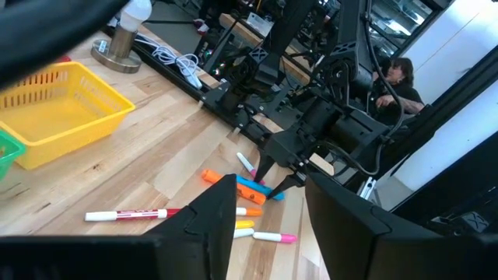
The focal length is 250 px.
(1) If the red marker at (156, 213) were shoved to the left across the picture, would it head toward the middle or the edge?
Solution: the edge
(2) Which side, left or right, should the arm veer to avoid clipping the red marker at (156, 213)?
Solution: right
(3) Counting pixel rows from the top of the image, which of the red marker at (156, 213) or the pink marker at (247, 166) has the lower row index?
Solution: the pink marker
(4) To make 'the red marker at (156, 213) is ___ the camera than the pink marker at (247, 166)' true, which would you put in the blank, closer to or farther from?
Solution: closer to
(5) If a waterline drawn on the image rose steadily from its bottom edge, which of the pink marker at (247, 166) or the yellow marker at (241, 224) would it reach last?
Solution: the pink marker
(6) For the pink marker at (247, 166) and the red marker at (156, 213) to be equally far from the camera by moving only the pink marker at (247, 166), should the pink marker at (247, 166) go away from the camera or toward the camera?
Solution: toward the camera
